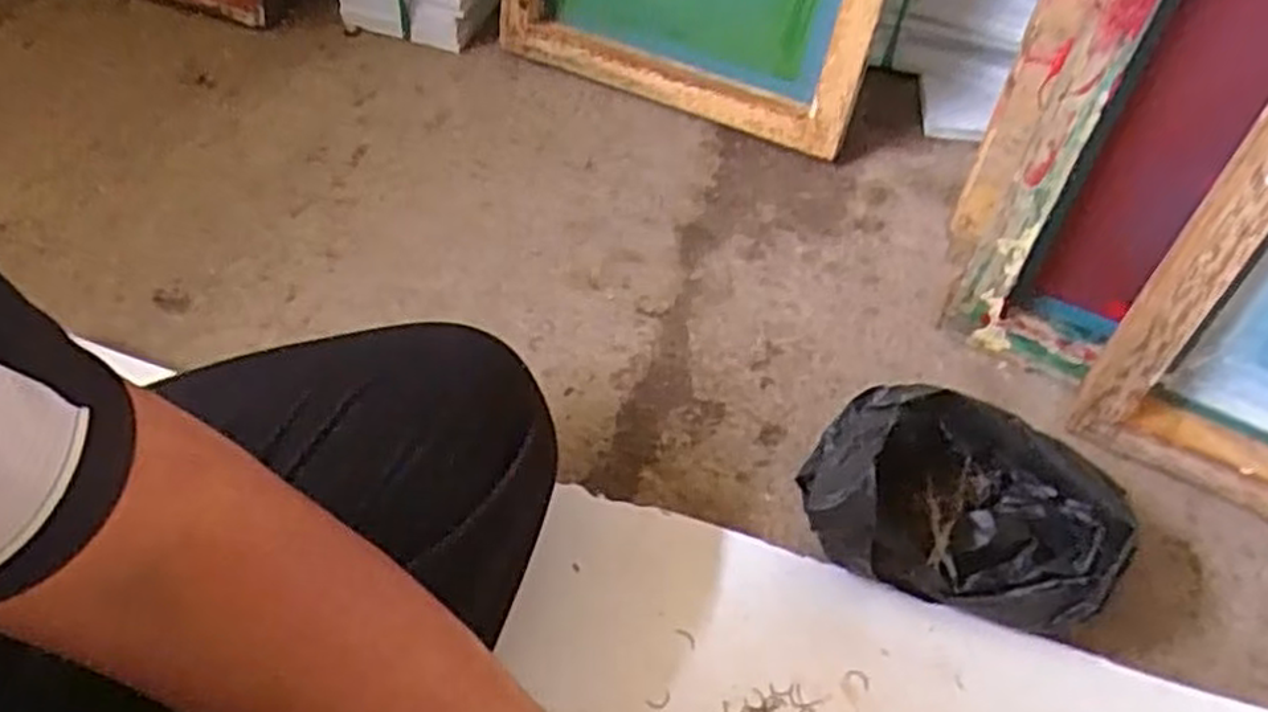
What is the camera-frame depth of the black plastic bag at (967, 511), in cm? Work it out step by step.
Edge pixels: (814, 447), (1127, 566)
True size across the line of sight: about 22.4 cm
Size in the image = sqrt((1127 - 814)^2 + (566 - 447)^2) = 335 px
Focal length: about 910 px
Distance from the camera = focal length * true size / size in the image = 910 * 22.4 / 335 = 60.8 cm
